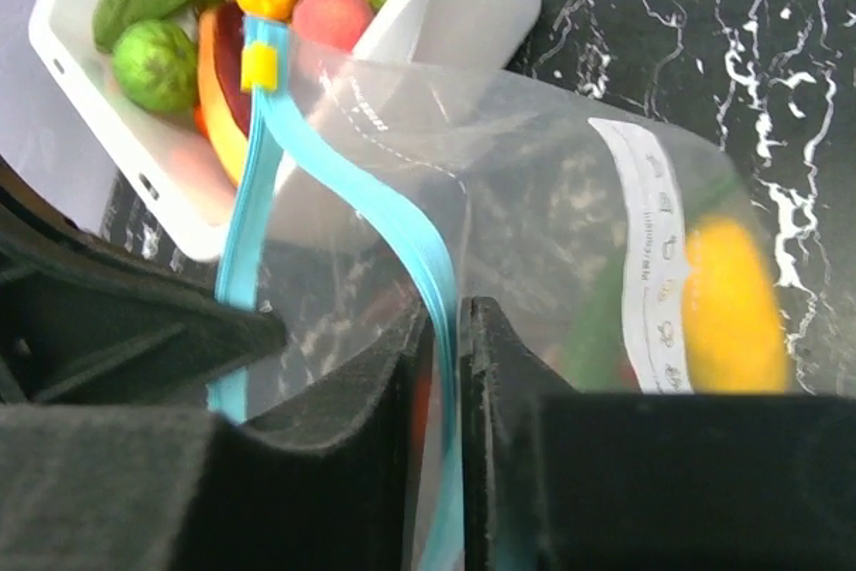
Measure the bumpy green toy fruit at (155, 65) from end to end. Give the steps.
Actual span ≈ 7.2 cm
Edge pixels: (155, 20), (155, 110)
Span in pixels = 110 - 20 = 90 px
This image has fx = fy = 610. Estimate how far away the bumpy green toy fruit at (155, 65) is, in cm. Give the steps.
Distance from the camera = focal length · actual span / span in pixels = 610 · 7.2 / 90 = 48.8 cm
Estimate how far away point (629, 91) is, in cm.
42.6
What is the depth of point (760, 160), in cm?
37.3
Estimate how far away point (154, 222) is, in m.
0.649
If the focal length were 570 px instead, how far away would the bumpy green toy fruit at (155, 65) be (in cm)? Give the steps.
Distance from the camera = focal length · actual span / span in pixels = 570 · 7.2 / 90 = 45.6 cm
